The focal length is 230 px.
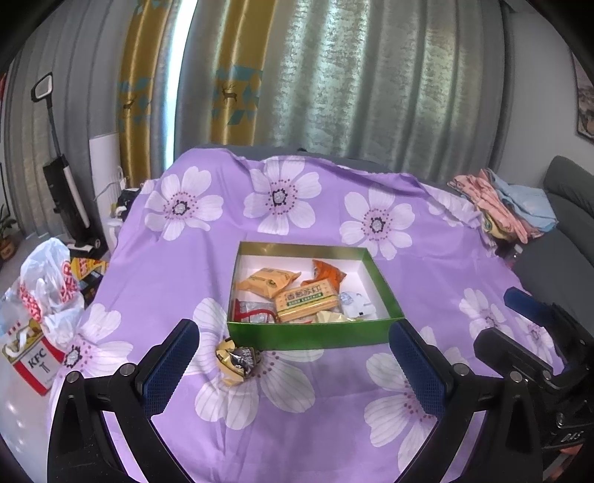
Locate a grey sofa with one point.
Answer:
[568,208]

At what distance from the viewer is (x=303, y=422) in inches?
9.27

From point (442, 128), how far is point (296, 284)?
1135 mm

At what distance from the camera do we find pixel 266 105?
0.865 meters

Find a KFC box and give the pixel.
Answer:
(33, 360)

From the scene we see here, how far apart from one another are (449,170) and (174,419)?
152.2 centimetres

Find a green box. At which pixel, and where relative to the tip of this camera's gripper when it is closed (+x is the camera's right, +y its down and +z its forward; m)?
(316, 335), offset (0.031, 0.082, 0.183)

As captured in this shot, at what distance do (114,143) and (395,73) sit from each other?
4.457ft

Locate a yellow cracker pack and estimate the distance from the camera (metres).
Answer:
(307, 301), 0.369 metres

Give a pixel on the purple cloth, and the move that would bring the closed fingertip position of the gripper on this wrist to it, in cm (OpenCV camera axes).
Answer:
(186, 260), offset (-23.5, -2.0, 32.5)

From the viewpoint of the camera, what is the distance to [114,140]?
0.704m

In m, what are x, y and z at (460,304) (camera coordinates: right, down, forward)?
(0.406, 0.125, 0.446)

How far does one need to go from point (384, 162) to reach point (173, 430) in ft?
4.040

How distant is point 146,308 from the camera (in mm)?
336

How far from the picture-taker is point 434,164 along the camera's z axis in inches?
39.75

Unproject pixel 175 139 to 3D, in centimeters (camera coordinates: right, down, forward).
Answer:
(-54.5, -52.1, 84.3)

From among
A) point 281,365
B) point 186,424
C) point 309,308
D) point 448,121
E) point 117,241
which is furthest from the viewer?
point 448,121

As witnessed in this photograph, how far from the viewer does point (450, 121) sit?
890mm

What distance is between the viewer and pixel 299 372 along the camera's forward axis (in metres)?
0.304

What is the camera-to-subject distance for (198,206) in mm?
608

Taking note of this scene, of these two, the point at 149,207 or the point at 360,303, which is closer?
the point at 360,303

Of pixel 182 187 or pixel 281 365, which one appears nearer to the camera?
pixel 281 365
